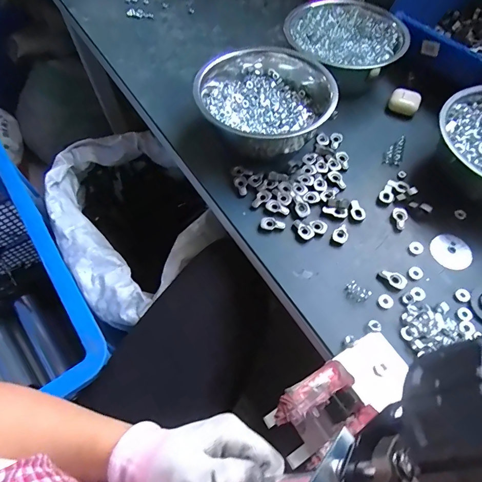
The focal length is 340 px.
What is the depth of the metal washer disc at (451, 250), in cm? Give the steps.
Edges: (429, 251), (471, 252)
Actual size ≈ 5.0 cm
Size in the image = √((471 - 429)² + (252 - 251)²) = 42 px
Distance from the camera = focal length · actual size / size in the image = 340 · 5.0 / 42 = 40.5 cm
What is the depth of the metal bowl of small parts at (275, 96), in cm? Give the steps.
Edges: (194, 99), (339, 99)
Actual size ≈ 19.4 cm
Size in the image = 339 - 194 = 145 px
Distance from the camera = focal length · actual size / size in the image = 340 · 19.4 / 145 = 45.5 cm
